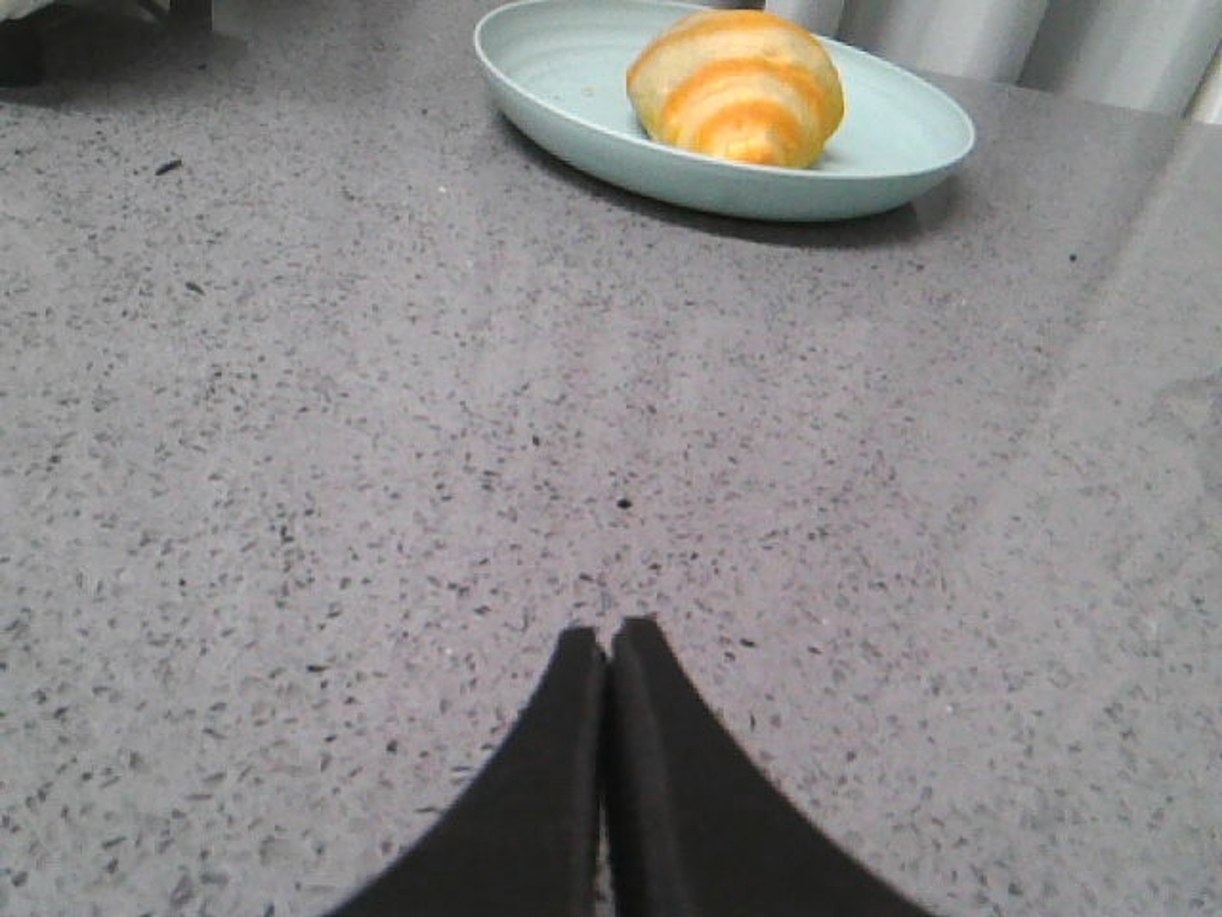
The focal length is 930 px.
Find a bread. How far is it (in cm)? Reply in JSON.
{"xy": [736, 85], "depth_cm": 33.1}
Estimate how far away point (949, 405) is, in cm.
26.1
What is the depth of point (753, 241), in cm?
32.4
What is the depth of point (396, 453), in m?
0.21
